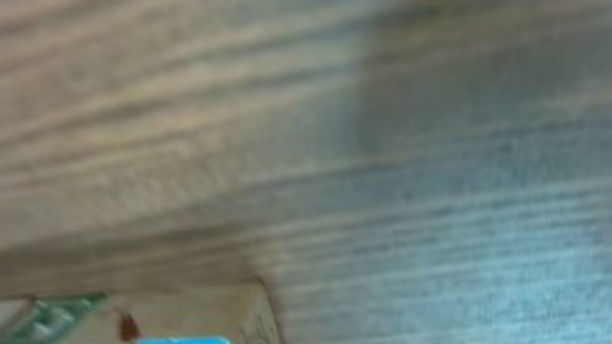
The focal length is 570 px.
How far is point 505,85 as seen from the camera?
14.1 centimetres

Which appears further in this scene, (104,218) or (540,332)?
(104,218)

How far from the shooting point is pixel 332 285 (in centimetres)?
17.5

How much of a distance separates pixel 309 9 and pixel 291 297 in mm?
88

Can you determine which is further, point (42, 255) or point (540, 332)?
point (42, 255)

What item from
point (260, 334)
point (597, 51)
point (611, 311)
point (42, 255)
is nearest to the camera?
point (597, 51)

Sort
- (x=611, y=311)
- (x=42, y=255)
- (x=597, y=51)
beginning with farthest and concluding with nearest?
(x=42, y=255)
(x=611, y=311)
(x=597, y=51)

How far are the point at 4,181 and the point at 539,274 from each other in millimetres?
172

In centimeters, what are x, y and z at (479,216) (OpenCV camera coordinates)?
(4.8, 1.2, 15.5)

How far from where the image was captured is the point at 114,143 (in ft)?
0.582

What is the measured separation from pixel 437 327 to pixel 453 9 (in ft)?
0.307

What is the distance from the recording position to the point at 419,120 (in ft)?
0.491

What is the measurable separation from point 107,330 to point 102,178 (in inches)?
1.88

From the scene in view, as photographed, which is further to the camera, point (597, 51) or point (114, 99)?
point (114, 99)

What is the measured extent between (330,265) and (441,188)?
4.2 centimetres

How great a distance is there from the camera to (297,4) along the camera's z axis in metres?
0.148

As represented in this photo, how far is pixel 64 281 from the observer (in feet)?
0.671

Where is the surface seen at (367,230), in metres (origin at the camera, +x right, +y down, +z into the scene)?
(0.018, 0.017, 0.166)

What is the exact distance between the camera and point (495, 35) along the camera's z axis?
137mm

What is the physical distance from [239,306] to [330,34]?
0.085 m

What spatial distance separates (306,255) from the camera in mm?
174

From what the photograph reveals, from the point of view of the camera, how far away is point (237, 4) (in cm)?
15.2

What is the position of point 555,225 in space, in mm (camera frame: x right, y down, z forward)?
(68, 15, 150)
